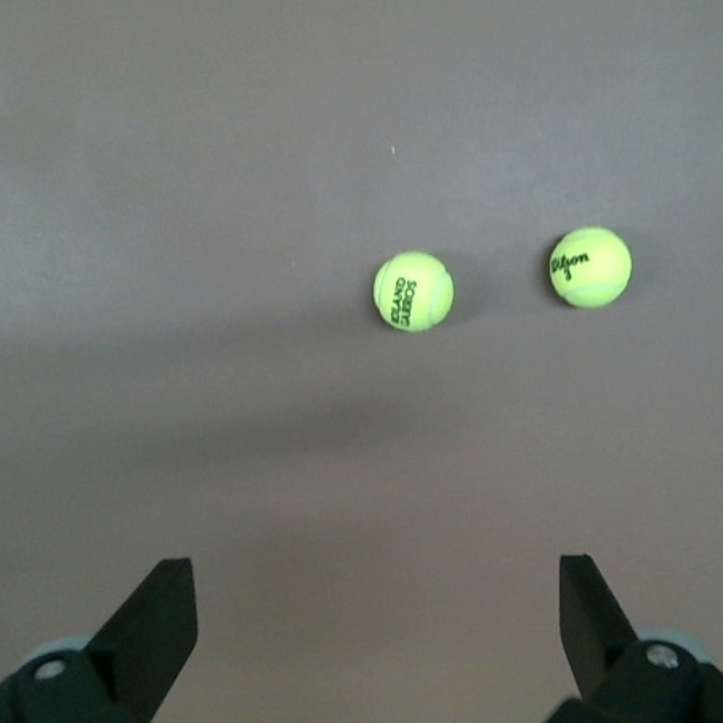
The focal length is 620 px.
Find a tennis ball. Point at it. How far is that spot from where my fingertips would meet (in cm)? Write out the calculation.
Where the fingertips would meet: pixel (378, 566), depth ≈ 16.4 cm
Tennis ball: pixel (412, 290), depth ≈ 50.6 cm
Ahead = object depth - fingertip depth = 50.6 - 16.4 = 34.2 cm
Right of the fingertips ≈ 0.6 cm
Down from the fingertips ≈ -10.0 cm
Distance = √(ahead² + right² + down²) = √(34.2² + 0.6² + (-10.0)²) = 35.6 cm
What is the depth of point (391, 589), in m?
0.616
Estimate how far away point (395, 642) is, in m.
0.625
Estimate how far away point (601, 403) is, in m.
0.579
